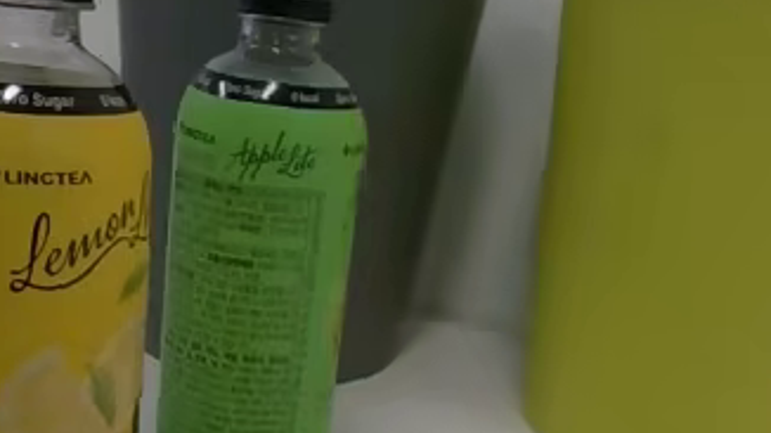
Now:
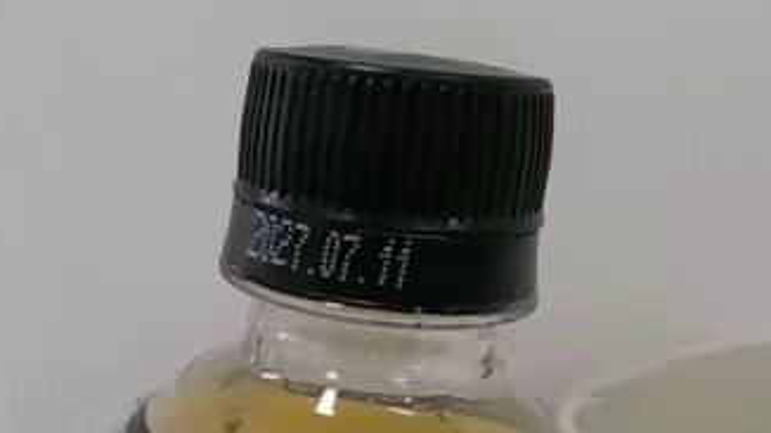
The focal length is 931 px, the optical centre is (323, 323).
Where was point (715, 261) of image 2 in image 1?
out of view
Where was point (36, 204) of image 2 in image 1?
out of view
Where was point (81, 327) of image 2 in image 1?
out of view
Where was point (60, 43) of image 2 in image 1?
out of view
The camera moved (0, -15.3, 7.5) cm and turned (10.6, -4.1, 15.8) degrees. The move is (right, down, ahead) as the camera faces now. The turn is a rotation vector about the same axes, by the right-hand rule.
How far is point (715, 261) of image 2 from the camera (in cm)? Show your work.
In image 1: out of view, so can't triangulate
Depth ≈ 43.1 cm
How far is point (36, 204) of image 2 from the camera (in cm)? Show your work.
In image 1: out of view, so can't triangulate
Depth ≈ 56.6 cm
